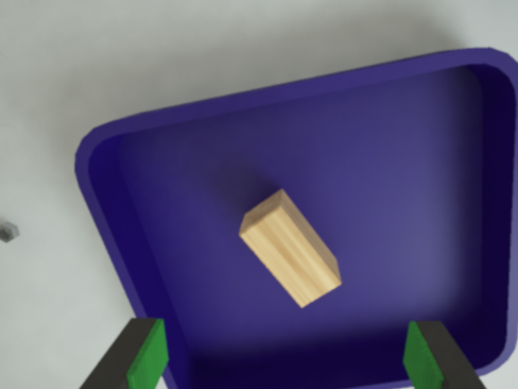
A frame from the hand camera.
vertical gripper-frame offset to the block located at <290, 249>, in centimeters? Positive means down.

-1.7

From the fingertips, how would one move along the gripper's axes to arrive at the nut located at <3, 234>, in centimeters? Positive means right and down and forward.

[-15.7, -1.3, +7.4]

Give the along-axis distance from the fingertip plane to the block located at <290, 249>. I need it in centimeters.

4.4

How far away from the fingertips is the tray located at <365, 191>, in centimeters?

9.0

